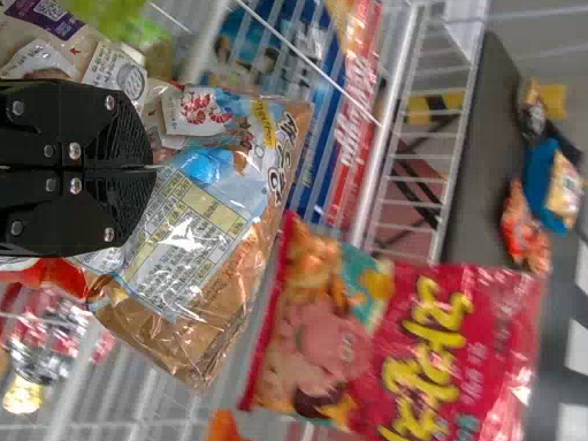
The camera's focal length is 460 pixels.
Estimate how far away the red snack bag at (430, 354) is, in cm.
36.3
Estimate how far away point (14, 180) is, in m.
0.113
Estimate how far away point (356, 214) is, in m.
0.507
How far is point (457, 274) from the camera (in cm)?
36.2
